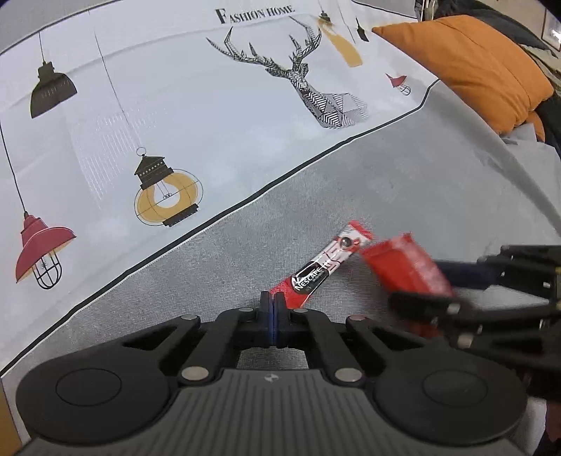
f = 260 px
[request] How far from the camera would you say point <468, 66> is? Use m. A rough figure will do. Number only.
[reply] 0.37
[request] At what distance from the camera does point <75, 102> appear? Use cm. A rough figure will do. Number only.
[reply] 17
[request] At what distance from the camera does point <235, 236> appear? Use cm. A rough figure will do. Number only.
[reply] 20
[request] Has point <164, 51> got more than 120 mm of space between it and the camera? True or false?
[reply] true
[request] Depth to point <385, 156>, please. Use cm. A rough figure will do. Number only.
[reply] 28
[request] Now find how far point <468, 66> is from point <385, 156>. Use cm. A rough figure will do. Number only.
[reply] 44
